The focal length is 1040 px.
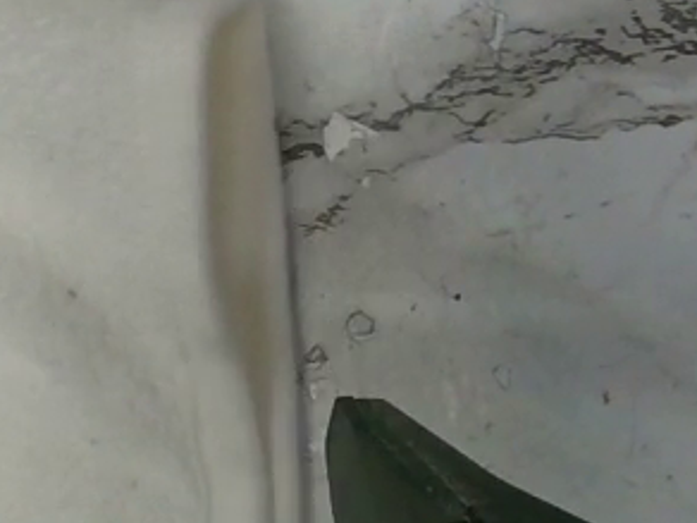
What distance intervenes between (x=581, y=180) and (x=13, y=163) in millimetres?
118

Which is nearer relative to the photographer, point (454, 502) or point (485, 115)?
point (454, 502)

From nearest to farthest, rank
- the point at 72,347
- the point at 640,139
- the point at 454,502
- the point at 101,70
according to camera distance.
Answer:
the point at 454,502, the point at 640,139, the point at 101,70, the point at 72,347

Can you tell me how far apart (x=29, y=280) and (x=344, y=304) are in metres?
0.07

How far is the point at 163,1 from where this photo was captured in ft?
0.67

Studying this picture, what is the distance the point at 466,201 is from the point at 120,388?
88 mm

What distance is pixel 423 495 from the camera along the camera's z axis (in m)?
0.11

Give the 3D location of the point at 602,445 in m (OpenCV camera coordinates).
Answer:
(0.045, 0.034, 0.199)

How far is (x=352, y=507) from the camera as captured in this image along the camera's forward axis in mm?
140

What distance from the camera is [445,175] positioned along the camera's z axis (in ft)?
0.65

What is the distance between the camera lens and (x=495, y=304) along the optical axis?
20.0 cm

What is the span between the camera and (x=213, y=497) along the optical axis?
0.23 metres

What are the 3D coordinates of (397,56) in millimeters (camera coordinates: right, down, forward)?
(8, -38, 198)

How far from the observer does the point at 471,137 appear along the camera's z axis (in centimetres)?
19.6

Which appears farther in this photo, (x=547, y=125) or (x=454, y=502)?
(x=547, y=125)

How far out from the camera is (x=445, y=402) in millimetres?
207

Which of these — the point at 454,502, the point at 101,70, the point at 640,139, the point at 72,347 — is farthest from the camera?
the point at 72,347

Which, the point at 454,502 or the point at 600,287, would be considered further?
the point at 600,287

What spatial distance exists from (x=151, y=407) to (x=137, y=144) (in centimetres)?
5.9

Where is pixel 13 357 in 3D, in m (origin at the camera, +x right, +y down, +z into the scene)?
(-0.079, 0.023, 0.236)

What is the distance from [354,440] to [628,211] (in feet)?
0.25

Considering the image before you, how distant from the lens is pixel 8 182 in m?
0.22

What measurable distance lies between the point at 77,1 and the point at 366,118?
2.56 inches
